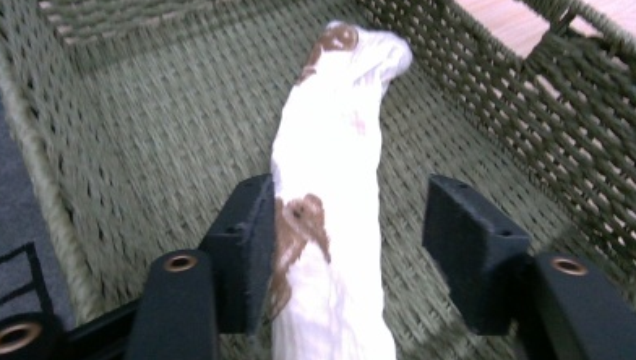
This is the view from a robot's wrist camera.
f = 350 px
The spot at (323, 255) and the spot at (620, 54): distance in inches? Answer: about 7 inches
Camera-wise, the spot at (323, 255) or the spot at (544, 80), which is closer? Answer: the spot at (323, 255)
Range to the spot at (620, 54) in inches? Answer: about 7 inches
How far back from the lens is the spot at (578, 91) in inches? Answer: about 8 inches
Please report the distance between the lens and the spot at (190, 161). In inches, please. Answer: about 10 inches
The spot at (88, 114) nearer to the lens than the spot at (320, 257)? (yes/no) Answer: no
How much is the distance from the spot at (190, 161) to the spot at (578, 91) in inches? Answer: about 10 inches
